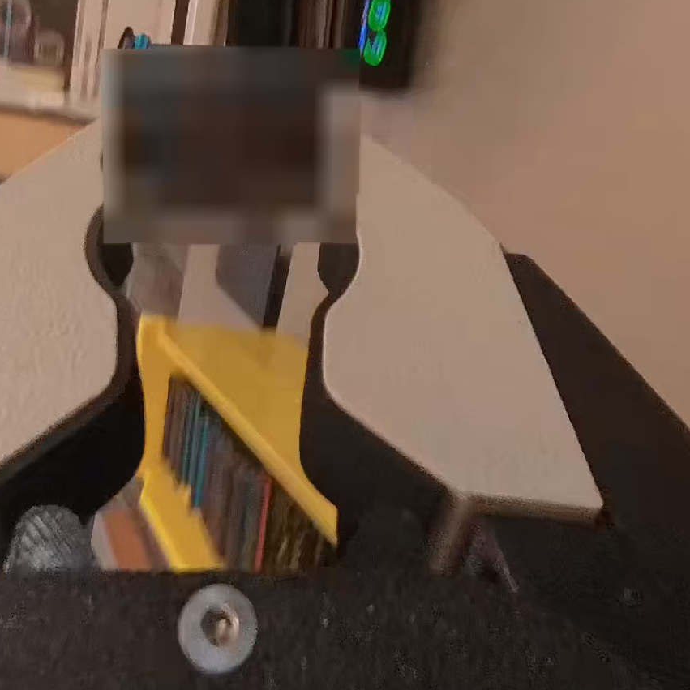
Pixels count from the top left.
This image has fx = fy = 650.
The distance between the camera and the spot at (x=37, y=203) comes out to 3.6 in.
Subtracting the depth of the spot at (x=617, y=525) from that of the spot at (x=51, y=190) gives 0.9 in.
The camera is separated from the spot at (x=454, y=649) by 2.3 in.
Measured in 3D, the distance from the spot at (x=325, y=378) to the spot at (x=37, y=203) is 2.1 in.
Relative to the camera, the spot at (x=35, y=298) sits at a depth of 3.1 in.
Depth comparison of the spot at (x=325, y=378) and the spot at (x=115, y=267): the farther is the spot at (x=115, y=267).
